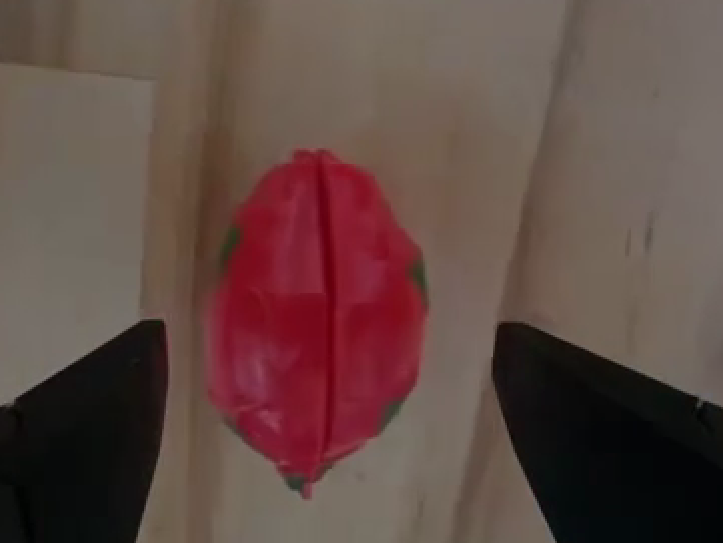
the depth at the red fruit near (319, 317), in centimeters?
Its depth is about 11.7 centimeters.
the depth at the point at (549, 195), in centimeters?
Its depth is about 16.4 centimeters.
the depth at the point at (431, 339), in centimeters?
Its depth is about 17.4 centimeters.
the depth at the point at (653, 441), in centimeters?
Its depth is about 7.4 centimeters.
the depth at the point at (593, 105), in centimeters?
Its depth is about 15.8 centimeters.
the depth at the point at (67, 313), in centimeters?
Its depth is about 16.5 centimeters.
